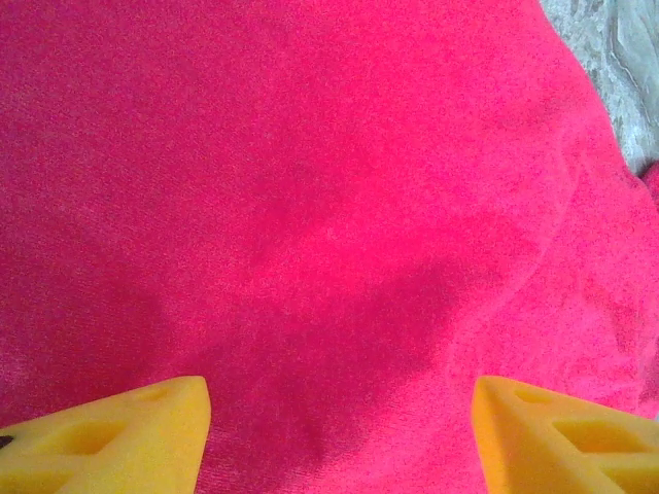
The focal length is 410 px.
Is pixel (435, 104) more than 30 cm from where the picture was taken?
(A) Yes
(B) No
(B)

